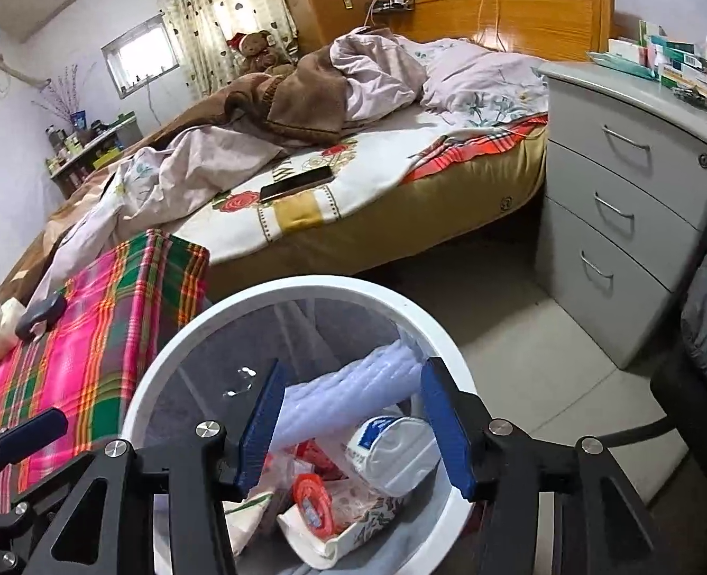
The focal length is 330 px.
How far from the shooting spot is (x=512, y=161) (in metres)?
0.581

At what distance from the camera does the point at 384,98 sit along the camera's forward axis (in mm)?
703

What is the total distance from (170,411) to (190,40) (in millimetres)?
2611

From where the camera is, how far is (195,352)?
238 millimetres

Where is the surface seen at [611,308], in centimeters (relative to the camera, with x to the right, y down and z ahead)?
(56.2, 4.7, 54.7)

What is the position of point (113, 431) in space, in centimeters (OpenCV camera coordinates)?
(-19.0, 11.5, 18.8)

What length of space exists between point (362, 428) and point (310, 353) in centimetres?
11.5

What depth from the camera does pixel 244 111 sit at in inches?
27.93

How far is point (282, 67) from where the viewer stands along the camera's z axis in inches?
76.32

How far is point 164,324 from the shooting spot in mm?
327

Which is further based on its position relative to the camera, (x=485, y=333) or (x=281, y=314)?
(x=485, y=333)

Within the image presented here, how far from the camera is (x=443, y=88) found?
0.725 m

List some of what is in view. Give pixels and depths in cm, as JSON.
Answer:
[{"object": "sleeve", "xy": [352, 384], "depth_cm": 18.5}, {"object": "red-lidded cup", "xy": [312, 502], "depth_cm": 16.5}, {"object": "milk carton", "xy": [394, 454], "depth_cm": 15.8}]

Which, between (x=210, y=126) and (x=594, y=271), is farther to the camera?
(x=210, y=126)

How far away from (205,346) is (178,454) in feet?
0.647

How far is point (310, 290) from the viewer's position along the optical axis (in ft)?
0.801

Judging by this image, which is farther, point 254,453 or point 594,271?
point 594,271

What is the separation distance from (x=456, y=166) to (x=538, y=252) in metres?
0.351
